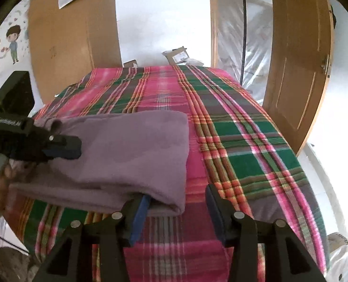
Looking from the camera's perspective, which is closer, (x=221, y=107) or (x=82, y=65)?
(x=221, y=107)

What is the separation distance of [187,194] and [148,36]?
5.166 feet

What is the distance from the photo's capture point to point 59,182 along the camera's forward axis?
0.132m

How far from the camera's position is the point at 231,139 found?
0.656ft

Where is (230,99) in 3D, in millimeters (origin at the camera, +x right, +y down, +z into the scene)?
(131, -98, 313)

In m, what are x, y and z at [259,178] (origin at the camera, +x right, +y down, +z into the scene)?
(0.099, 0.042, 0.144)

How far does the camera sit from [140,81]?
472 millimetres

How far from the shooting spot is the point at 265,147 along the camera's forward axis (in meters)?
0.183

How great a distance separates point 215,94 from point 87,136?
29.5 centimetres

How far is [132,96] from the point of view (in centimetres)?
36.3

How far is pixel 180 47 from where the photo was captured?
1.196 meters

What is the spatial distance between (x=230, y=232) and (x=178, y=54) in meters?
1.426

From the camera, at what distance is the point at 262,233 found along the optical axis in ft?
0.188

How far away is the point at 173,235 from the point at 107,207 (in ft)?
0.219

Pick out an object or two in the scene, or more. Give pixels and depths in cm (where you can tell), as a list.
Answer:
- white bag [343, 255]
- wooden door [298, 82]
- purple garment [123, 158]: 14.5 cm

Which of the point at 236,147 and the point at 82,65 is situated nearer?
the point at 236,147

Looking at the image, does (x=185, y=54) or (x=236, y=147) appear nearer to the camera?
(x=236, y=147)

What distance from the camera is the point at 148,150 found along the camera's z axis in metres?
0.154
